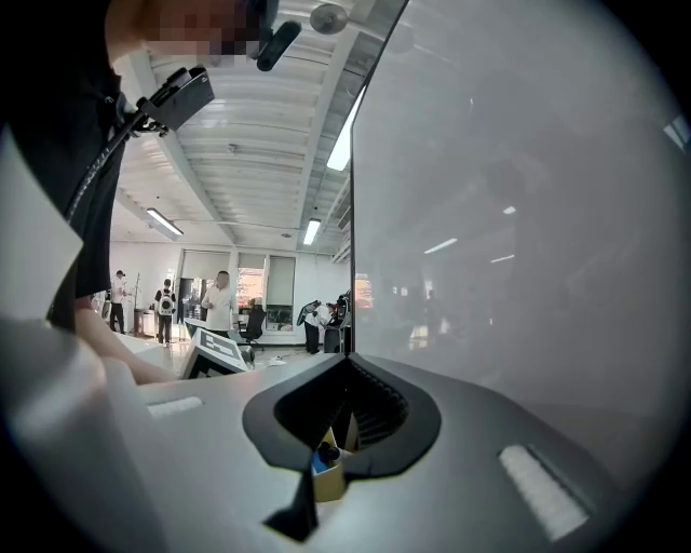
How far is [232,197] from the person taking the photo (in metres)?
2.11

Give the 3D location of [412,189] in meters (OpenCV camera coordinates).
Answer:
(0.072, -0.092, 0.161)

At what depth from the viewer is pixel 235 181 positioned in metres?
1.81

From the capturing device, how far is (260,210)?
252.1cm

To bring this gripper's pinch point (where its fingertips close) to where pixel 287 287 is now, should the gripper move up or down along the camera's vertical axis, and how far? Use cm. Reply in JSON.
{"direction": "down", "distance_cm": 26.2}

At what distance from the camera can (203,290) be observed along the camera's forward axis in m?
3.01

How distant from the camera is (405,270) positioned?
175mm

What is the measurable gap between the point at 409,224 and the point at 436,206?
4.0cm

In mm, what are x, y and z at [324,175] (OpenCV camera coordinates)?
(-286, -1214, 1831)

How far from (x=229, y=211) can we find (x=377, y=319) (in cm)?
334.1

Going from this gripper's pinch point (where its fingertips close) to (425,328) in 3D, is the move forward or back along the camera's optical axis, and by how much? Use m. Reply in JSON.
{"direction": "forward", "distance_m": 0.035}

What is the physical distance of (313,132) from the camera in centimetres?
114.7

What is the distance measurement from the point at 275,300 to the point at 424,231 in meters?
3.74

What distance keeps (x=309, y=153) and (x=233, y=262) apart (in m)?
3.01

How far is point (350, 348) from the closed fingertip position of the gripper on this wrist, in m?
0.22

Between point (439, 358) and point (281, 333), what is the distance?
3.86 m

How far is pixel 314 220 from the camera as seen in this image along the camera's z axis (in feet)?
7.99

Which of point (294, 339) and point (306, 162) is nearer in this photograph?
point (306, 162)

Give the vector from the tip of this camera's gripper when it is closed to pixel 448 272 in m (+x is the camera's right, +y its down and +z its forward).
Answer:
(0.089, -0.054, 0.014)

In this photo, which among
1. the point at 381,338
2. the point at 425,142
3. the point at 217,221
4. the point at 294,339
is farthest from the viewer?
the point at 294,339

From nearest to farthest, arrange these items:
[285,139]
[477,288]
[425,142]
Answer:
1. [477,288]
2. [425,142]
3. [285,139]

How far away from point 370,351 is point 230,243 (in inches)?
160.88

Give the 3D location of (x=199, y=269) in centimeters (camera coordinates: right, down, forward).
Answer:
(-342.6, -9.9, 300.7)

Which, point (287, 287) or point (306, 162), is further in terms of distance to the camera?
point (287, 287)

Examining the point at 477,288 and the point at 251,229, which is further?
the point at 251,229

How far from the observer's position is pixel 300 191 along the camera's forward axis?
6.480 ft

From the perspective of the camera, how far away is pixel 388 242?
0.687ft
